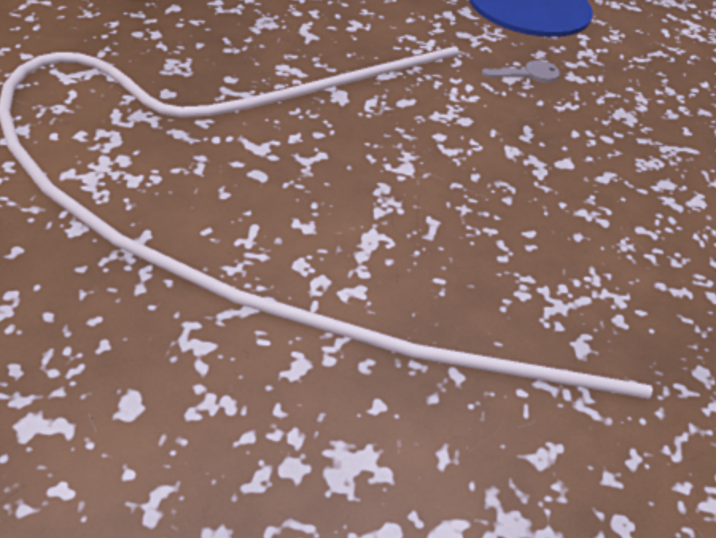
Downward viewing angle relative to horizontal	44°
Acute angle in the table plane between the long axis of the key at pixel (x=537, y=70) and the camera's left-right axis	21°
